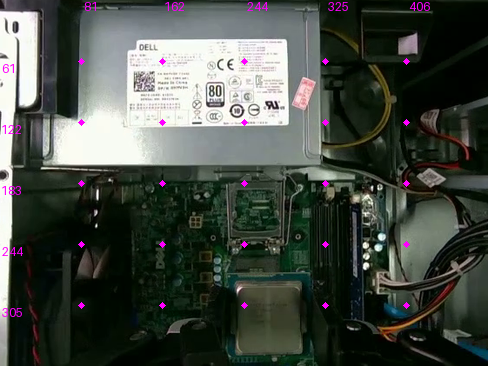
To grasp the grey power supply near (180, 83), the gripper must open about 0.079 m.
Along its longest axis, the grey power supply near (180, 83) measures 0.115 m.
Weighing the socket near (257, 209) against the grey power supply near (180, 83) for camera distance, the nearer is the grey power supply.
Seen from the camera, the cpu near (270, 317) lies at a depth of 0.149 m.
